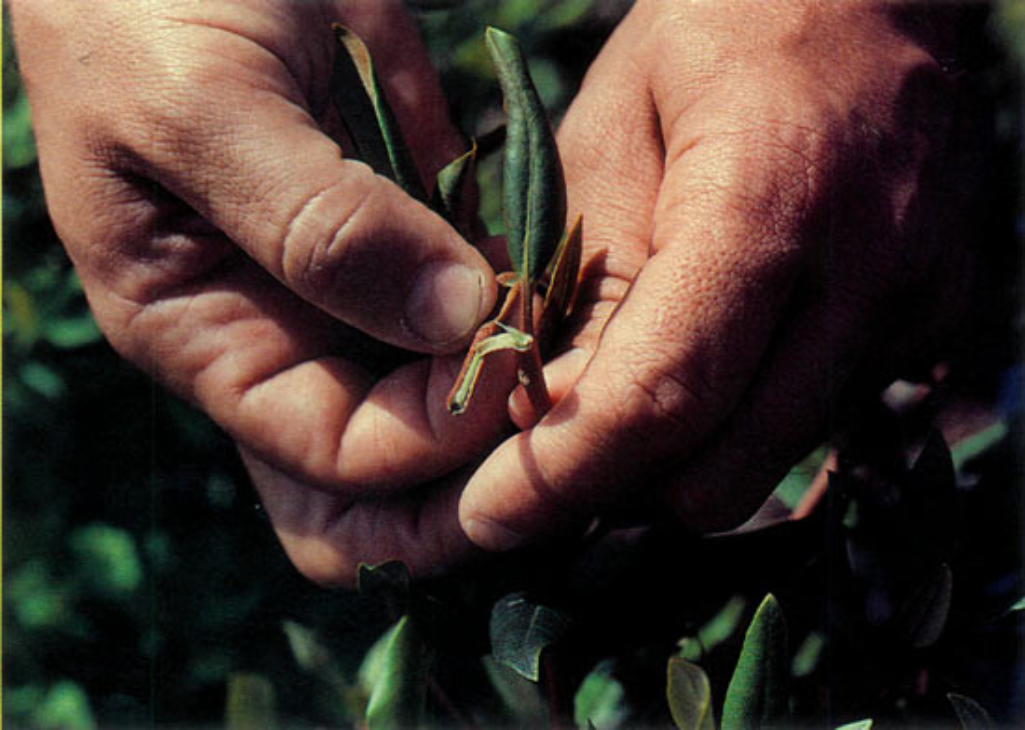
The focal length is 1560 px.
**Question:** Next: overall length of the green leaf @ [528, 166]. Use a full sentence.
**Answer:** The object referred to as the green leaf @ [528, 166] is roughly 1.8 inches long.

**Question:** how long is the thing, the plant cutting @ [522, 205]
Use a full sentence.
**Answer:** The span of the plant cutting @ [522, 205] along its longest direction is 3.1 inches.

